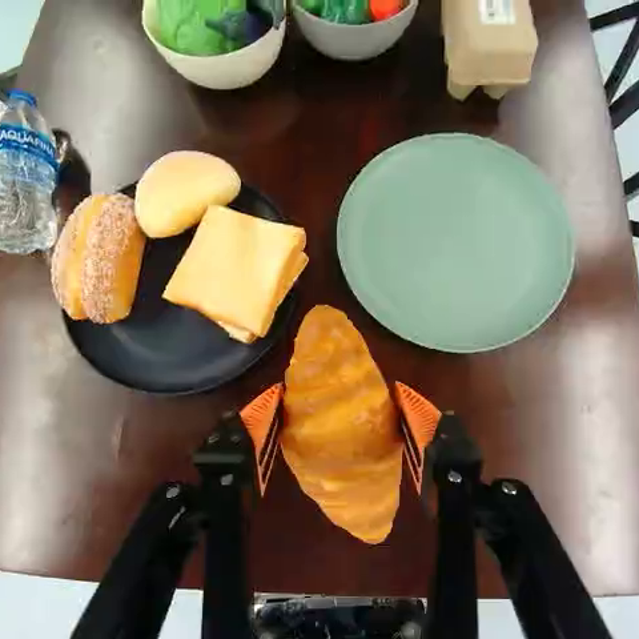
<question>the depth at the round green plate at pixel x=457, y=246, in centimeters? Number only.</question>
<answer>35.2</answer>
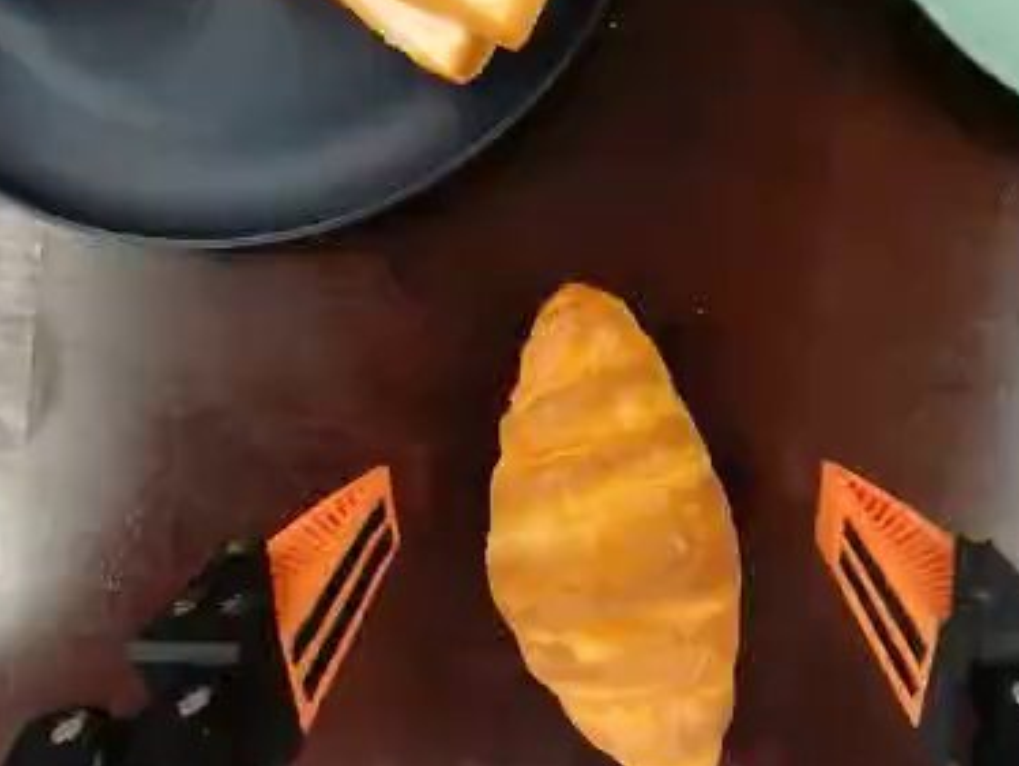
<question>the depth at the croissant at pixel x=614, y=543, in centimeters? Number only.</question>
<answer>15.7</answer>
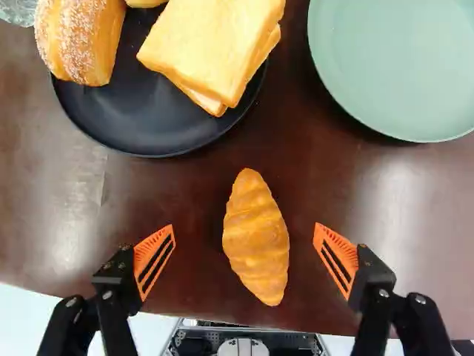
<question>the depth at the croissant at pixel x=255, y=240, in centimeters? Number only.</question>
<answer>16.2</answer>
